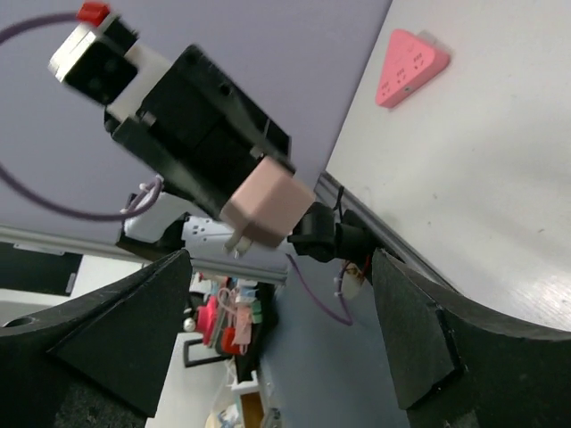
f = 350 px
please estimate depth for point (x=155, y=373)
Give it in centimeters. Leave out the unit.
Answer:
11.0
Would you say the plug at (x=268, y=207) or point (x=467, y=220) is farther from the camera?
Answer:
point (x=467, y=220)
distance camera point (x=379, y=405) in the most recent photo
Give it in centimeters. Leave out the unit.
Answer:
52.3
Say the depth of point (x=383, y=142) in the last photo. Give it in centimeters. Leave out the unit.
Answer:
67.1
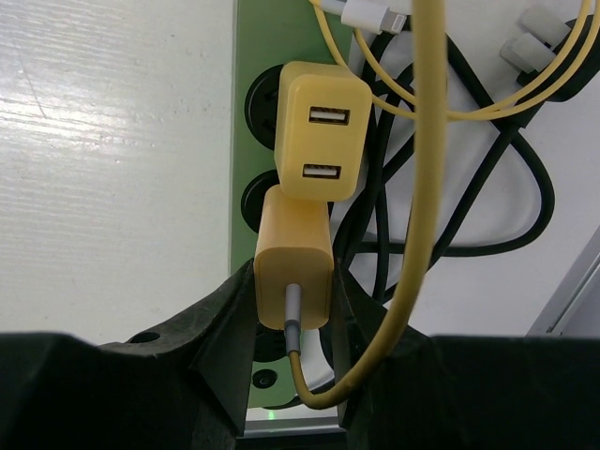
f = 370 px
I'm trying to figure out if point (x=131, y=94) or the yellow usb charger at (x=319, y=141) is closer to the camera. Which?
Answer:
yellow usb charger at (x=319, y=141)
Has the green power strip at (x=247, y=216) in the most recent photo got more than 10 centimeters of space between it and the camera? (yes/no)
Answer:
yes
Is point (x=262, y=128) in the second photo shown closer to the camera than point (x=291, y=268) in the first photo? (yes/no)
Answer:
yes
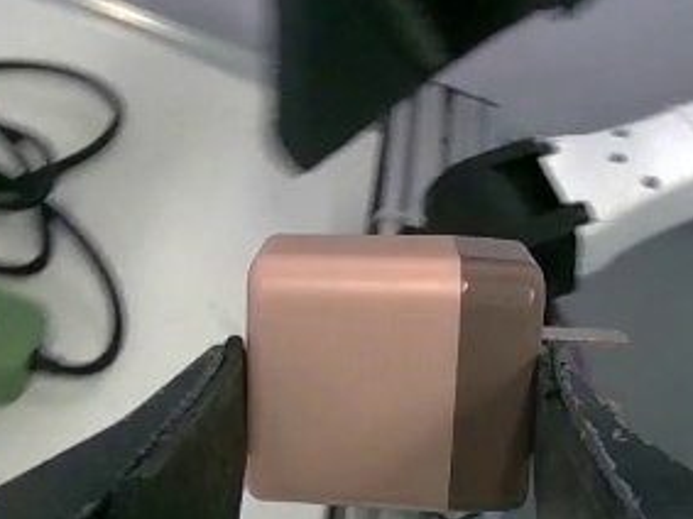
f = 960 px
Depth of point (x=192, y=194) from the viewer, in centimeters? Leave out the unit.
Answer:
61.7
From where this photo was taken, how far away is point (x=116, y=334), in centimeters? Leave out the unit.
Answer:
51.8
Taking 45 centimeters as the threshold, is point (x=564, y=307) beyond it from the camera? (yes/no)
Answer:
yes
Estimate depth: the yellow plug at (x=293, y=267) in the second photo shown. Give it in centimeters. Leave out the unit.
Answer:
12.8
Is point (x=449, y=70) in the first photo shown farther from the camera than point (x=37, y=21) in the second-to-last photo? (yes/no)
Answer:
yes
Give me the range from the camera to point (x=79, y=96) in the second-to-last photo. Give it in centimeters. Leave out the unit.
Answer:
16.3
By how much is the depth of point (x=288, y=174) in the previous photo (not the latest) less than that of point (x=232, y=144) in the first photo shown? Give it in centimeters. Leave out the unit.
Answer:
15.4
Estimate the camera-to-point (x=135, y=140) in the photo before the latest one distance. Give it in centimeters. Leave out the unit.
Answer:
17.7
